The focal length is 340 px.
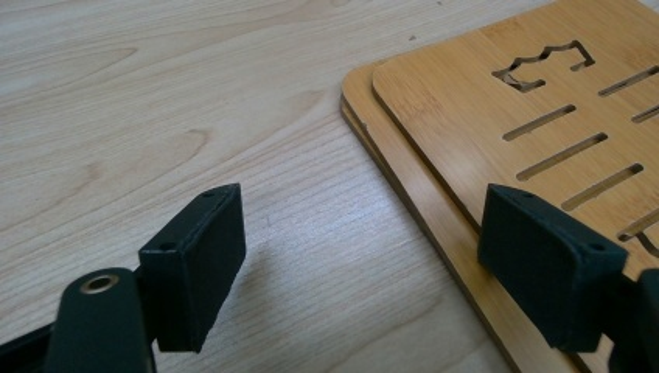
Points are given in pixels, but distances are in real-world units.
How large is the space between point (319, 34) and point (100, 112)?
0.103 metres

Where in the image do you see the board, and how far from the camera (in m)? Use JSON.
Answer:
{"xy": [498, 94], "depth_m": 0.136}

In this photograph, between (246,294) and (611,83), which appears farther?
(611,83)

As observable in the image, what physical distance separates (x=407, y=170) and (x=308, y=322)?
0.060 meters

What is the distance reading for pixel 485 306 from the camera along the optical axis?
0.098m

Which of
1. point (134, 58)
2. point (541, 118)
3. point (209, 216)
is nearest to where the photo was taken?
point (209, 216)

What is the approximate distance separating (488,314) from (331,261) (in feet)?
0.160

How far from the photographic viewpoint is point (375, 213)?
0.119 metres

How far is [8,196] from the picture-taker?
0.120m

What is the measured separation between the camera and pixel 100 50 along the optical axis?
157mm

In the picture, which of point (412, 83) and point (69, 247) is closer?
point (69, 247)

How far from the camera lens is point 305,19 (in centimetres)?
16.9

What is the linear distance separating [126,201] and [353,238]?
8.2cm

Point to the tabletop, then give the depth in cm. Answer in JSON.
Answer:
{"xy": [154, 101], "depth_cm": 14.2}

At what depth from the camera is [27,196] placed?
0.120m

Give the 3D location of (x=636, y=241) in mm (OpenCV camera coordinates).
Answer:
(98, 17, 107)

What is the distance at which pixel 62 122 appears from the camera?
0.447 feet

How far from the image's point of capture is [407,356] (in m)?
0.097

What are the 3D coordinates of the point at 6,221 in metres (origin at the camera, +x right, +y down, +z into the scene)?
(-0.111, 0.012, 0.115)
